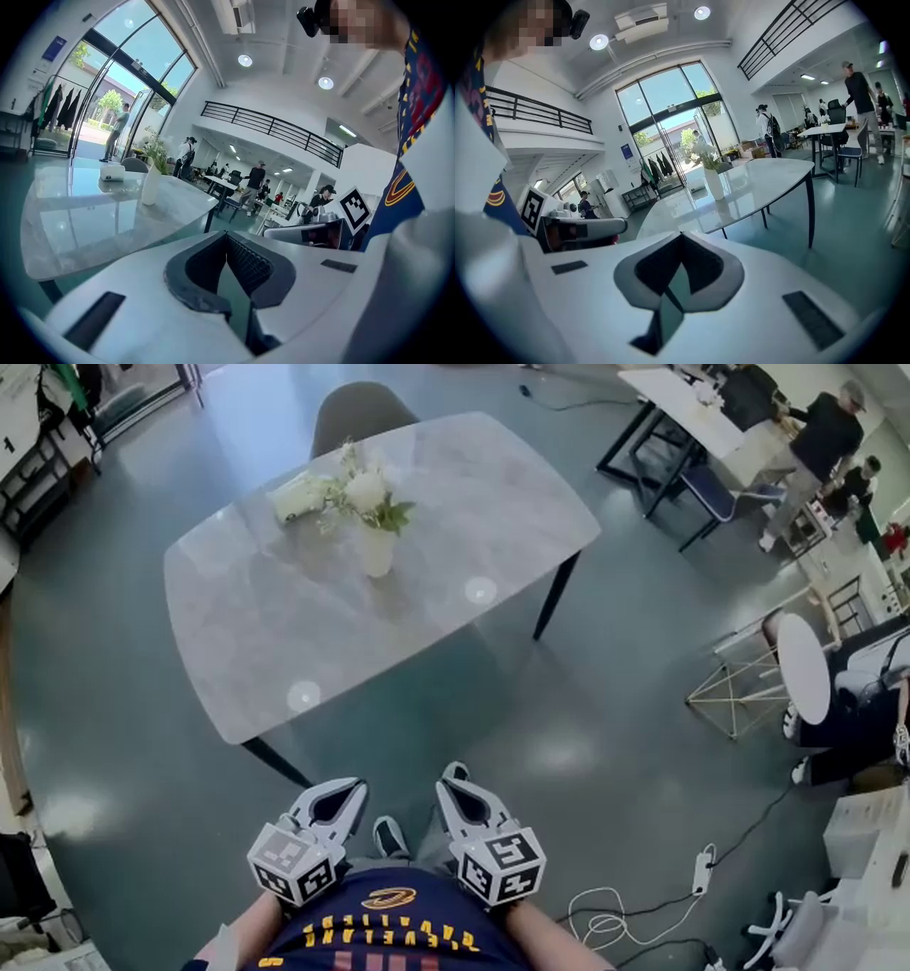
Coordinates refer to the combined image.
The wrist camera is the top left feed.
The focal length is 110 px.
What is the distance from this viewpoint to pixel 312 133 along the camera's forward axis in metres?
3.311

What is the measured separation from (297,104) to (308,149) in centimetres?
203.3

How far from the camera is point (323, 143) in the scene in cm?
319.8

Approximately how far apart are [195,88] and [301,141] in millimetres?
4683

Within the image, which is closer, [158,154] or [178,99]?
[158,154]

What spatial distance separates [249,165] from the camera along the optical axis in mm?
6467

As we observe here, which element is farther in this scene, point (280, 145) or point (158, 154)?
point (280, 145)

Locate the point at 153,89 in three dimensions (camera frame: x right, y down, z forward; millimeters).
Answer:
(-2230, -2774, 2334)

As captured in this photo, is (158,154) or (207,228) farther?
(207,228)

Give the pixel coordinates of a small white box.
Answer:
[112,171]

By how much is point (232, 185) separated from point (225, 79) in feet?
17.931

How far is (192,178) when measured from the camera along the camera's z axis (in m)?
5.763

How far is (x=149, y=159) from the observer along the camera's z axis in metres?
3.012

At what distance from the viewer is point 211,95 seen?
4.393 m

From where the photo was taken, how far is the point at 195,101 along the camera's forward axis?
12.670 feet

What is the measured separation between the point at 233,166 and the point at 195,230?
17.710 feet

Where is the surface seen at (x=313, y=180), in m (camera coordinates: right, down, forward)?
(3.165, 0.069, 3.253)

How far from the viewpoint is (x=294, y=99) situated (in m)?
3.535
